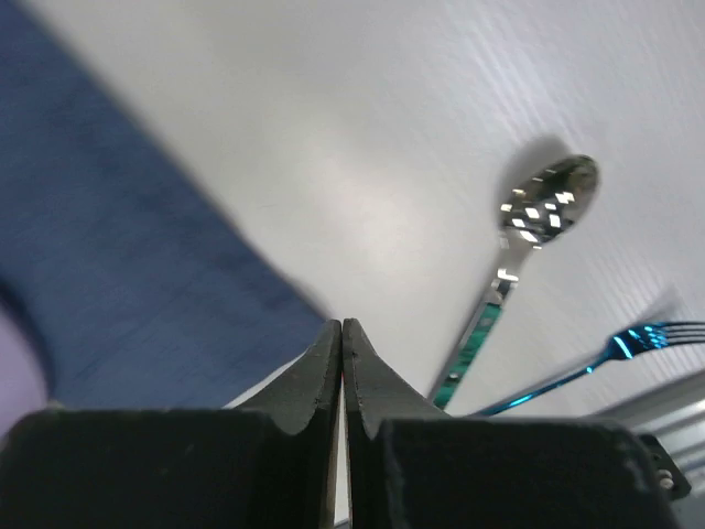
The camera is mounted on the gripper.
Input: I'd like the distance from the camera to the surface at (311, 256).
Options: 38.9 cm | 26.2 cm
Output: 26.2 cm
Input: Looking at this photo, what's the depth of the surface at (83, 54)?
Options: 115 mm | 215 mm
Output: 215 mm
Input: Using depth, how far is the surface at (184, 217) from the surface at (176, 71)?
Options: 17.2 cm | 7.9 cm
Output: 7.9 cm
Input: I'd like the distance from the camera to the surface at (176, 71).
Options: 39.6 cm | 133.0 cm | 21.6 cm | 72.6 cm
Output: 21.6 cm
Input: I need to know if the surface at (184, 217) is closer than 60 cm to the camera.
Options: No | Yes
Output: Yes
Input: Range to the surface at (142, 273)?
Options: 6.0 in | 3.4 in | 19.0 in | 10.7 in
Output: 10.7 in
